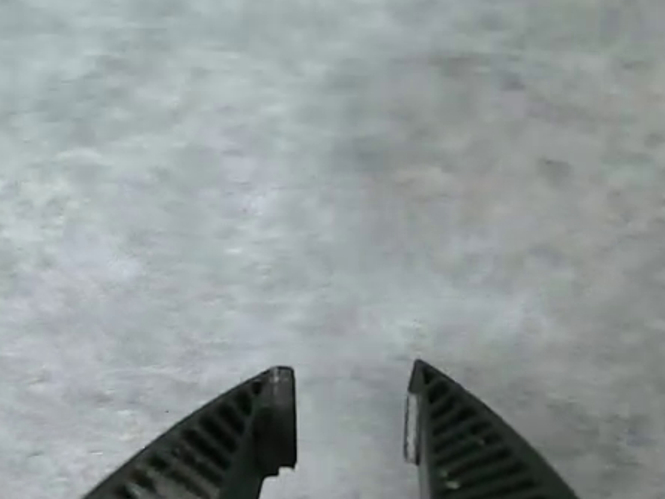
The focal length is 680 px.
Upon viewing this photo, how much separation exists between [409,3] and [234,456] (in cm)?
10.1

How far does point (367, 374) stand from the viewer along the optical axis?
16.8cm

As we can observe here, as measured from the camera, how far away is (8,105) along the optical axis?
0.489 feet

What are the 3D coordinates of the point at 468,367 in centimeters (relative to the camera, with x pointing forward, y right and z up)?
(16.9, 3.4, -2.9)

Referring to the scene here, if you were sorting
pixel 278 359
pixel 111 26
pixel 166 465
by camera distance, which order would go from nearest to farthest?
pixel 166 465
pixel 111 26
pixel 278 359

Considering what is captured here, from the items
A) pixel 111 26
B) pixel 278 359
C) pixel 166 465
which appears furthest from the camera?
pixel 278 359

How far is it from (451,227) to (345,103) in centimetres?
3.8

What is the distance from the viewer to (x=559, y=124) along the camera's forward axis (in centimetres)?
15.5

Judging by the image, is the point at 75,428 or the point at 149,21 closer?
the point at 149,21

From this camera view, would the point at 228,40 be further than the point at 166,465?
Yes

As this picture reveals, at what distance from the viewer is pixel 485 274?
0.16m

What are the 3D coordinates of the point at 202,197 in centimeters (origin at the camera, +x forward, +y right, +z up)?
(15.6, -3.0, 1.2)

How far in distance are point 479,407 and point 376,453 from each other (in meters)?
0.07

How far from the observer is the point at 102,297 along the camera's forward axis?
0.527ft

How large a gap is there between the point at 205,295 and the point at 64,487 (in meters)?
0.06

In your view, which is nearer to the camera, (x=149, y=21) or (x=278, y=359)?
(x=149, y=21)

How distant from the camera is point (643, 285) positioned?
6.53 inches

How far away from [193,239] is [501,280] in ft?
0.24

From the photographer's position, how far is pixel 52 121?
5.92 inches

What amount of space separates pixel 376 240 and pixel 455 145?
28 millimetres

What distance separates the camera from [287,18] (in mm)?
147

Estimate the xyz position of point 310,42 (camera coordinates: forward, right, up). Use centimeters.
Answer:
(14.9, -0.5, 4.5)

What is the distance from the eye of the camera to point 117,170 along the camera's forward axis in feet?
0.50
